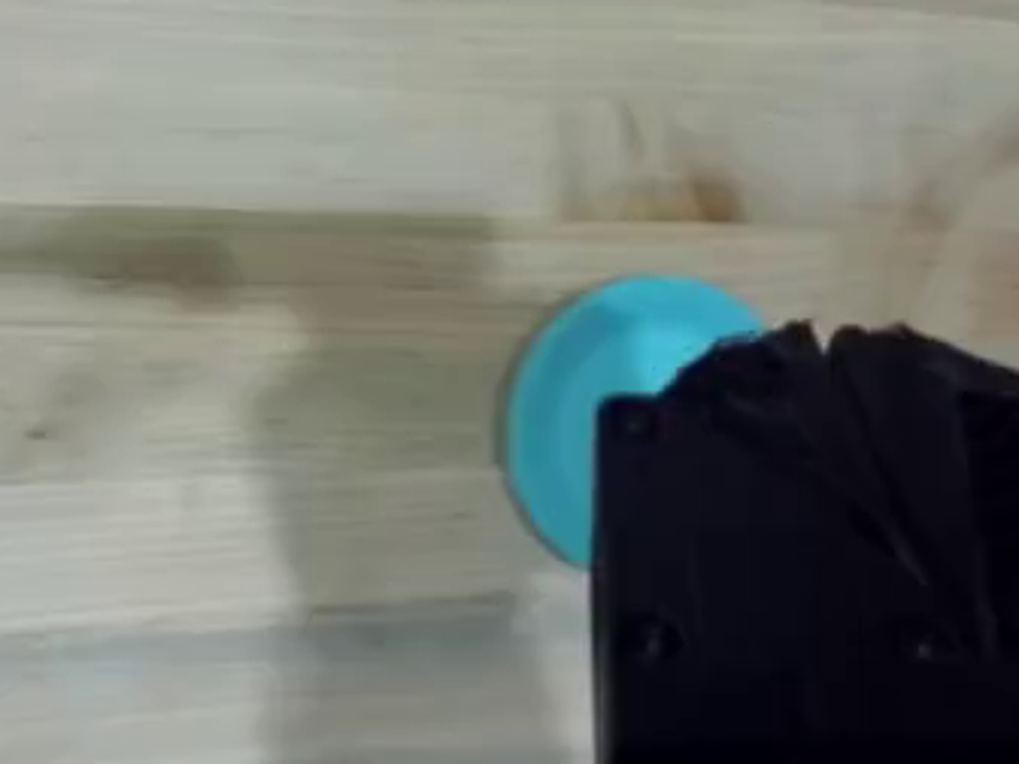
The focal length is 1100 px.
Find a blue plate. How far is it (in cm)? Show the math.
Pixel: (644, 322)
Edge pixels: (521, 505), (685, 280)
Span in the image = sqrt((685 - 521)^2 + (505 - 280)^2) = 278 px
Actual span: about 10.4 cm
Distance = focal length * actual span / span in the image = 1100 * 10.4 / 278 = 41.2 cm
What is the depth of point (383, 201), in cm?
39.7
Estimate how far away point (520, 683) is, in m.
0.403
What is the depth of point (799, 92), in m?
0.444
